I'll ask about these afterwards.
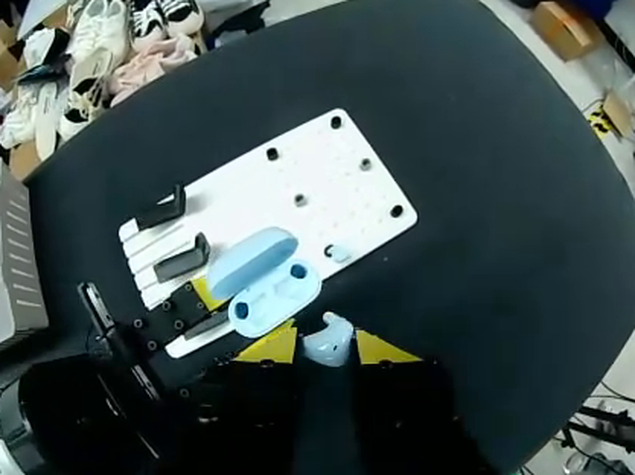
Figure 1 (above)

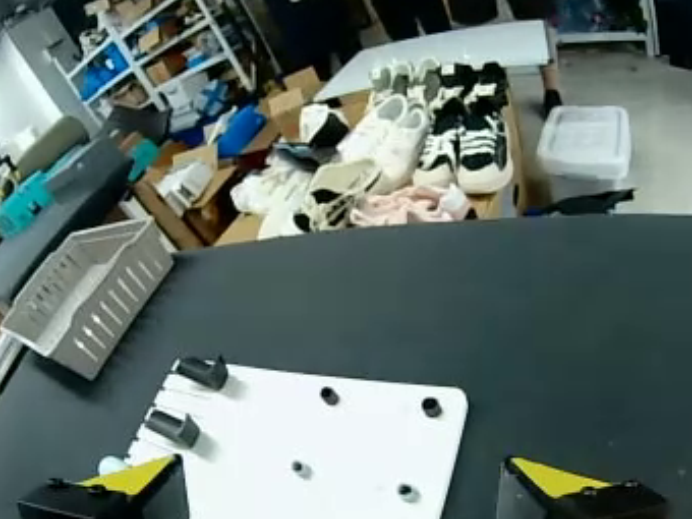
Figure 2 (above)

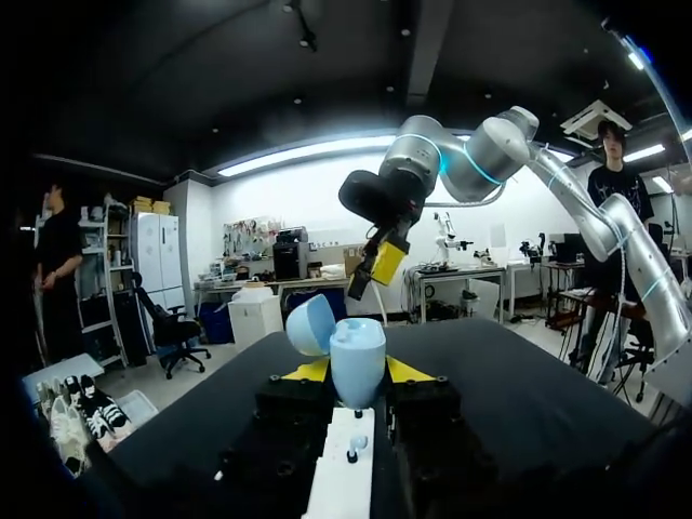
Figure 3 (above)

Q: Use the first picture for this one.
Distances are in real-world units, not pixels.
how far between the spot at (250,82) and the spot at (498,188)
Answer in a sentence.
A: The Euclidean distance from the spot at (250,82) to the spot at (498,188) measures 340 mm.
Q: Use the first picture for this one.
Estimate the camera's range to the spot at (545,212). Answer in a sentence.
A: From where the picture was taken, the spot at (545,212) is about 341 mm away.
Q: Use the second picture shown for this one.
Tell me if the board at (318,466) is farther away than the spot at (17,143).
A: no
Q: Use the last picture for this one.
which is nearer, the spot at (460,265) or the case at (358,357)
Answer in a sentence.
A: Out of the spot at (460,265) and the case at (358,357), closest to the camera is the case at (358,357).
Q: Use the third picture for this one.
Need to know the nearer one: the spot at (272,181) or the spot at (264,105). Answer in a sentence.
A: Out of the spot at (272,181) and the spot at (264,105), closest to the camera is the spot at (264,105).
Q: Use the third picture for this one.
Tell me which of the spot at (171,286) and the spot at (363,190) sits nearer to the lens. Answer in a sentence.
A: Out of the spot at (171,286) and the spot at (363,190), closest to the camera is the spot at (363,190).
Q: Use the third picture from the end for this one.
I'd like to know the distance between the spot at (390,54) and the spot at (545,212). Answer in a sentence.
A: Measured in 3D, the distance from the spot at (390,54) to the spot at (545,212) is 302 mm.
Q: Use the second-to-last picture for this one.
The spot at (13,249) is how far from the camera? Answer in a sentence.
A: The spot at (13,249) is at a depth of 1510 mm.
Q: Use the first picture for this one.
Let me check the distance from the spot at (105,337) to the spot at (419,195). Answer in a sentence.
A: The real-world distance between the spot at (105,337) and the spot at (419,195) is approximately 320 mm.
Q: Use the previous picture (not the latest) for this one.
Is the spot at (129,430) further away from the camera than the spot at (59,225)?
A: no
